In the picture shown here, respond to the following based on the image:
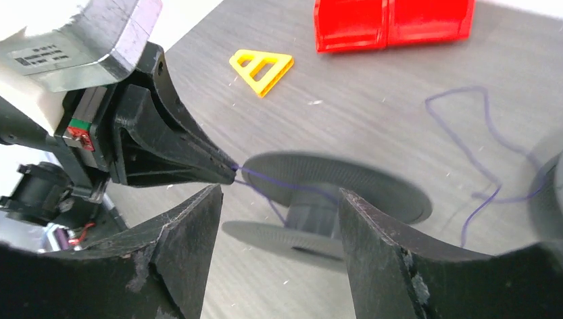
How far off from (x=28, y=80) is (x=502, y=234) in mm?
440

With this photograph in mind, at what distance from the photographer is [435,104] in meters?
0.440

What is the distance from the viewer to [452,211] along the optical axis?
0.365 metres

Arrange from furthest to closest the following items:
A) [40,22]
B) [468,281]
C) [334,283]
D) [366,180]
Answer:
[334,283], [366,180], [40,22], [468,281]

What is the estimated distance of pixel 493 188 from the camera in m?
0.363

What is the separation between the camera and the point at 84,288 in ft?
0.171

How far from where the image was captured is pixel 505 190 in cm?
35.8

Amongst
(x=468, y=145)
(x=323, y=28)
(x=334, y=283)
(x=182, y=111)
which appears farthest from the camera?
(x=323, y=28)

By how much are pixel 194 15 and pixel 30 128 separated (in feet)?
2.322

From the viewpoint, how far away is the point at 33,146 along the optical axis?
0.155 metres

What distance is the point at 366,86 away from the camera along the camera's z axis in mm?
492

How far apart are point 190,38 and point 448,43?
0.557 m

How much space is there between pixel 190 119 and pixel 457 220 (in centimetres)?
33.9

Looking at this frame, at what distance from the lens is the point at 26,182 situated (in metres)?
0.409

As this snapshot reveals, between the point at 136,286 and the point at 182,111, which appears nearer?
the point at 136,286

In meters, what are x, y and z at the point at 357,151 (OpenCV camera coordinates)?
(0.114, -0.012, 0.442)

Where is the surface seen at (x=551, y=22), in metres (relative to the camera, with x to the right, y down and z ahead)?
(0.416, -0.211, 0.446)

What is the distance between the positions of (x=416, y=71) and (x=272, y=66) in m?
0.264

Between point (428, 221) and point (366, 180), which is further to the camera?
point (428, 221)

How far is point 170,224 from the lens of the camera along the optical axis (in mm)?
93

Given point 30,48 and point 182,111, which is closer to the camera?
point 30,48

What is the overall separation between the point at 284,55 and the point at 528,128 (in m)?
0.402

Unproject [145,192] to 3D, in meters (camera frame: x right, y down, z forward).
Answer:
(-0.245, 0.059, 0.527)
